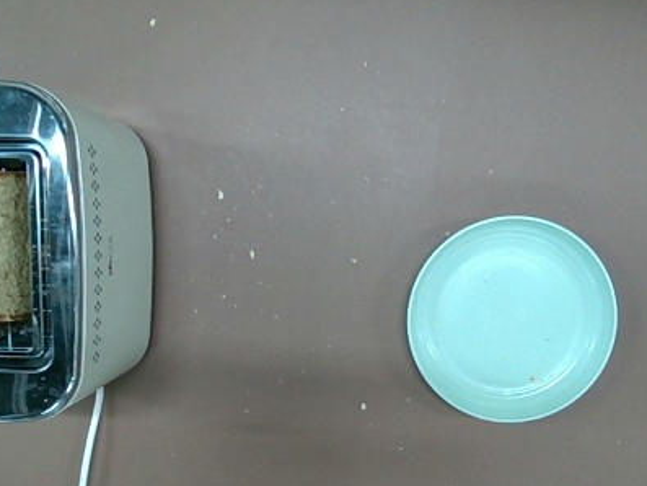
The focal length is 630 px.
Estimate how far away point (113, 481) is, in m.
0.656
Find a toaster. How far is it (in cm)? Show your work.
Position in the image: (25, 371)
Opposite edges: (11, 82), (11, 419)
Apparent span = 419 - 82 = 337 px
True span: about 24.3 cm
Depth = focal length * true span / apparent span = 630 * 24.3 / 337 = 45.4 cm
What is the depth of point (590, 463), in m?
0.635
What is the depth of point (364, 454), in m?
0.643
